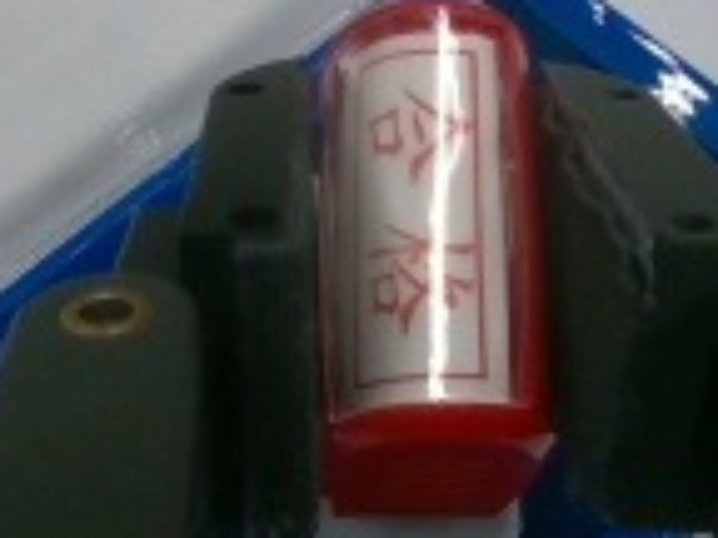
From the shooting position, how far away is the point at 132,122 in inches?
6.78

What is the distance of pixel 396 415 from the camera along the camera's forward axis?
0.313 feet

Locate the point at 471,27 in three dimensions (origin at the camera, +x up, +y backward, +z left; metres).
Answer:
(0.024, -0.108, -0.011)

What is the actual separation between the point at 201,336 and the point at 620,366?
0.107ft

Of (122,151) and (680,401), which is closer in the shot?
(680,401)

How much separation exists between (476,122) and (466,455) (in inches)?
1.24

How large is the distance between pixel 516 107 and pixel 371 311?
0.085 ft

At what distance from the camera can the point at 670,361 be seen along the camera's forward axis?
0.08 metres

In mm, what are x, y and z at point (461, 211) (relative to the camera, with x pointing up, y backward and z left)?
(5, -100, -9)

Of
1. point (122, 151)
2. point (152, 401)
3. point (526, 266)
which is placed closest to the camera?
point (152, 401)

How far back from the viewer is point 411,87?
0.344ft

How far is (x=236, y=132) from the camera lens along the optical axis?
0.329ft

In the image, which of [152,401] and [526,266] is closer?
[152,401]

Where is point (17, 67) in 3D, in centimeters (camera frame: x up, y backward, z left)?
(3.3, -17.6, 5.6)

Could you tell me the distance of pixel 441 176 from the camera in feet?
0.33

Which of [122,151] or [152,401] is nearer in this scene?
[152,401]

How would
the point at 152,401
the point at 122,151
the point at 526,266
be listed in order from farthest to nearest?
1. the point at 122,151
2. the point at 526,266
3. the point at 152,401

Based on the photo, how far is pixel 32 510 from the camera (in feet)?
0.20

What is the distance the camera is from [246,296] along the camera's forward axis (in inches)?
3.31

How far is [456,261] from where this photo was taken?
0.10m

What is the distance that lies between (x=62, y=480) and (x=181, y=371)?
13 mm
